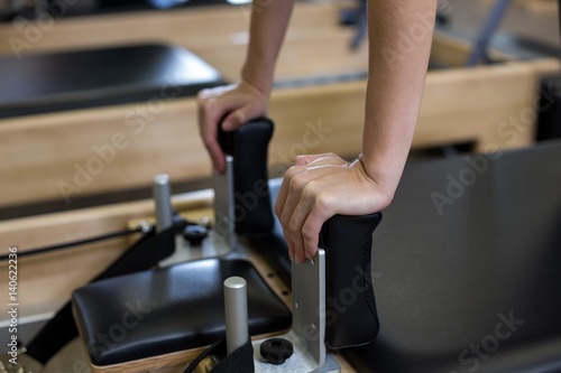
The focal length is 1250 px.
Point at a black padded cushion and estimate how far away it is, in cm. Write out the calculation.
Pixel: (169, 310)
Edge pixels: (77, 324), (279, 299)
Apparent size = √((279 − 77)² + (324 − 299)²) = 204 px
Real size ≈ 26.8 cm
Distance = focal length × real size ÷ apparent size = 1250 × 26.8 ÷ 204 = 164.2 cm
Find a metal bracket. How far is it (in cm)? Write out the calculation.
Pixel: (305, 323)
Edge pixels: (297, 371), (318, 249)
Apparent size = √((318 − 297)² + (371 − 249)²) = 124 px
Real size ≈ 15.5 cm
Distance = focal length × real size ÷ apparent size = 1250 × 15.5 ÷ 124 = 156.2 cm
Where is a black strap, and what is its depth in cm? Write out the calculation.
Pixel: (118, 268)
Edge pixels: (29, 355), (175, 226)
Apparent size = √((175 − 29)² + (355 − 226)²) = 195 px
Real size ≈ 28.5 cm
Distance = focal length × real size ÷ apparent size = 1250 × 28.5 ÷ 195 = 182.7 cm
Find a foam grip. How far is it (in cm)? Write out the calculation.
Pixel: (349, 280)
Edge pixels: (349, 216), (350, 346)
Apparent size = √((350 − 349)² + (346 − 216)²) = 130 px
Real size ≈ 16.0 cm
Distance = focal length × real size ÷ apparent size = 1250 × 16.0 ÷ 130 = 153.8 cm
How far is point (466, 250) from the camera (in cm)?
176.9
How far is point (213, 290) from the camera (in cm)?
169.5
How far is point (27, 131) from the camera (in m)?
2.483
